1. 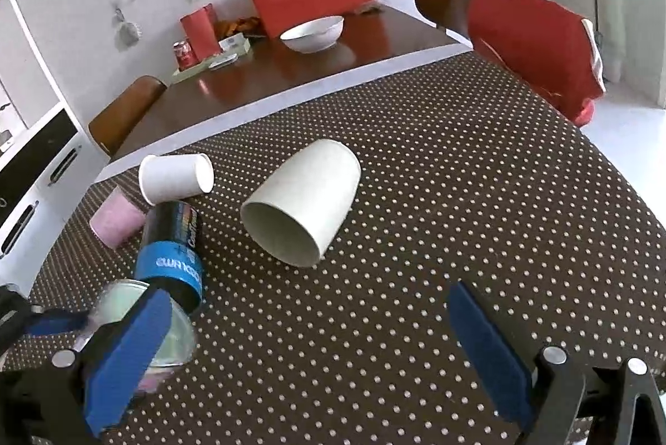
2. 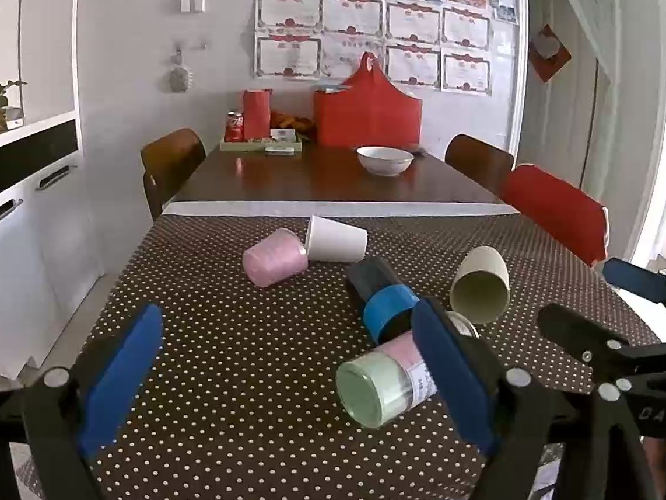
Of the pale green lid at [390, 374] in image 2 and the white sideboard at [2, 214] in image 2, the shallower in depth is the pale green lid.
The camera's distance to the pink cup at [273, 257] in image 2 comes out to 18.7 inches.
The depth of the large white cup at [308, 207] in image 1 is 10.6 inches.
